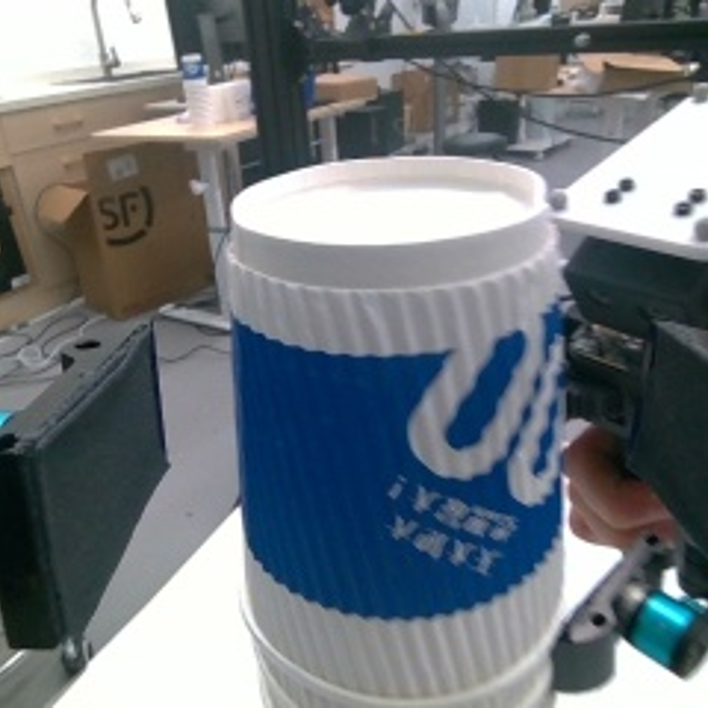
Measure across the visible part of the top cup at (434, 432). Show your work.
True span ≈ 5.9 cm
Edges: (237, 432), (559, 432)
Apparent span = 559 - 237 = 322 px
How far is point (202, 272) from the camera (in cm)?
277.4
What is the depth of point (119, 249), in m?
2.486
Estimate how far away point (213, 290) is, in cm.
277.2
